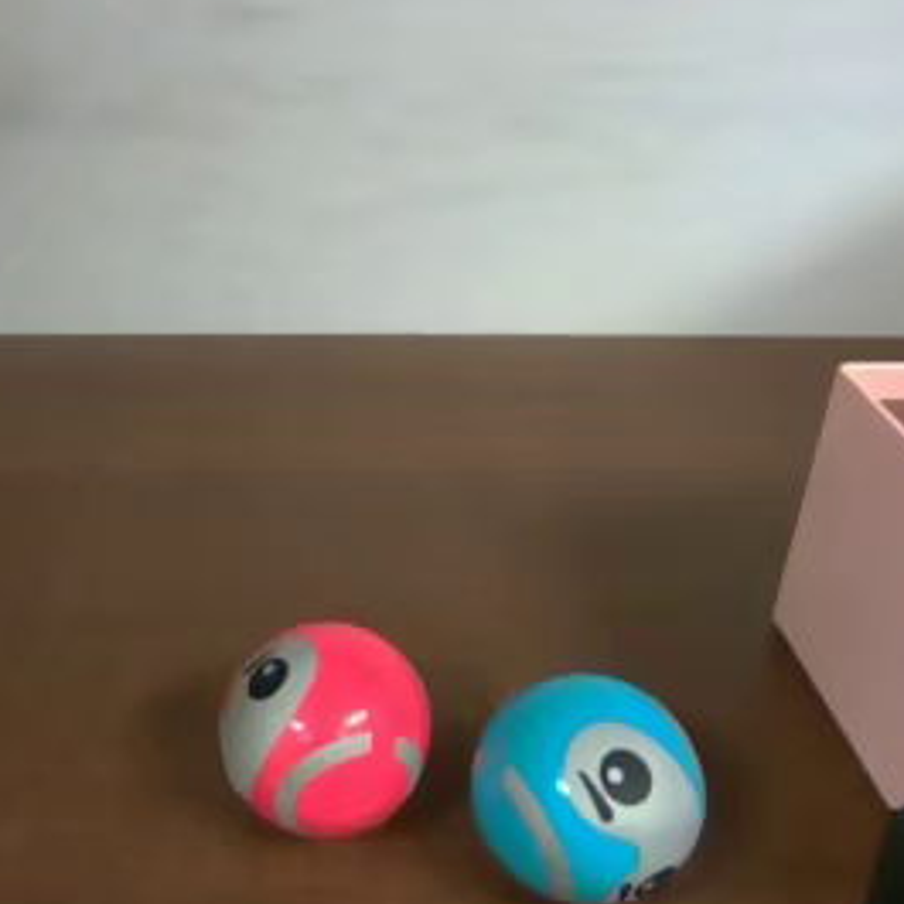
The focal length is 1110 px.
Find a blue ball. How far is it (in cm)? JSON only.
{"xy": [591, 786], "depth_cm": 26.8}
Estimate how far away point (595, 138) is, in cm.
57.9
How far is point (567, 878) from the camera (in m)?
0.272
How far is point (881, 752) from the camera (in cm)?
33.2
